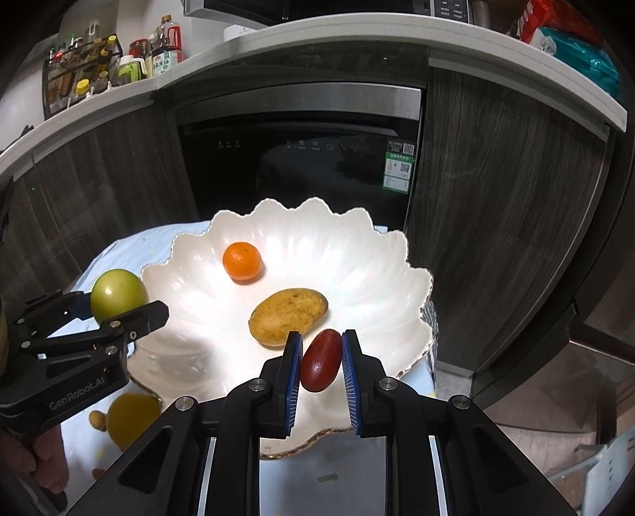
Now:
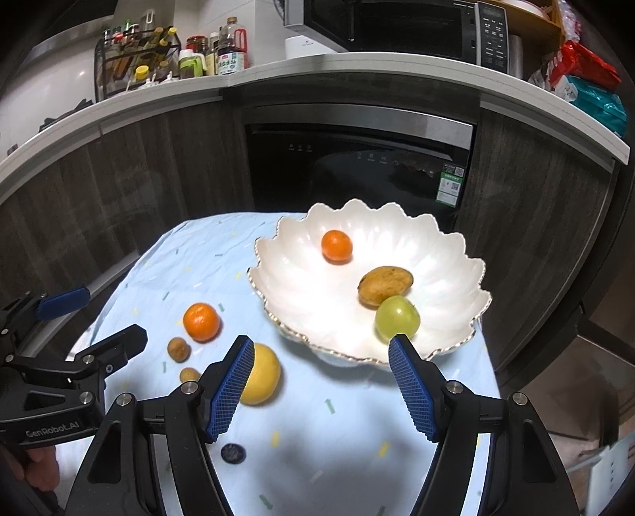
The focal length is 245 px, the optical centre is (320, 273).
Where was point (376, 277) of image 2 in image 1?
[268, 310]
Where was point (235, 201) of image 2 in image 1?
[179, 209]
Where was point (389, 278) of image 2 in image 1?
[287, 309]
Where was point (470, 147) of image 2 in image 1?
[420, 118]
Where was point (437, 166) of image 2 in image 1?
[381, 145]
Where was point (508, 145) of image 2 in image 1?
[471, 109]
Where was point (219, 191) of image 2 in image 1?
[160, 200]
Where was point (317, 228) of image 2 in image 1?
[220, 240]
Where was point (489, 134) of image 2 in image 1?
[444, 99]
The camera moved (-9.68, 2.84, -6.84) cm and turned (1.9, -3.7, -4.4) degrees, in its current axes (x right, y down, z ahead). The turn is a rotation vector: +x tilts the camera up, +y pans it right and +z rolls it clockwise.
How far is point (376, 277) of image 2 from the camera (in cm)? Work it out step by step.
Same point in image 1: (268, 310)
Lens distortion: small
Corrected for the turn = (268, 310) rotated by (-1.9, 3.7, 4.4) degrees = (281, 314)
Disparity in x = 281 - 376 = -95 px
Pixels from centre = 281 - 320 = -39 px
Depth = (focal length * move right - pixels from centre * move ahead) / disparity = (245 * (-9.68) - (-39) * (-6.84)) / (-95) = (-2371.6 - 266.76) / (-95) = -2638.36 / (-95) = 27.8 cm
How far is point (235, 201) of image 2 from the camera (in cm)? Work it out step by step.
Same point in image 1: (179, 209)
Lens distortion: too large to triangulate
Depth ~ 74.2 cm
